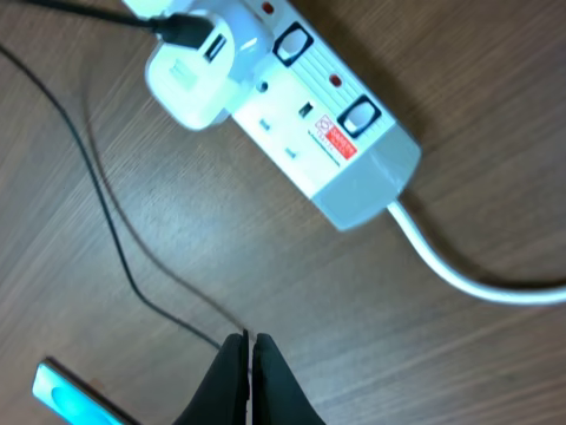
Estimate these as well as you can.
So how much further back is the point at x=445, y=385 than the point at x=515, y=46, then in cm?
Answer: 7.7
Where along the depth axis is the point at x=476, y=70, counting from the camera in cm?
Answer: 21.3
Depth reading at the point at x=270, y=390 in cm?
Answer: 6.5
Distance, the point at x=530, y=276 to the point at x=257, y=292 in cm?
Answer: 17.9
In this picture, how far from the camera is the point at x=530, y=276 in cm?
Answer: 24.1
Find the depth of the point at x=257, y=292. Answer in cm.
Answer: 29.8
Tell me the distance from the camera to the point at x=402, y=244. Answer in cm.
Answer: 25.6
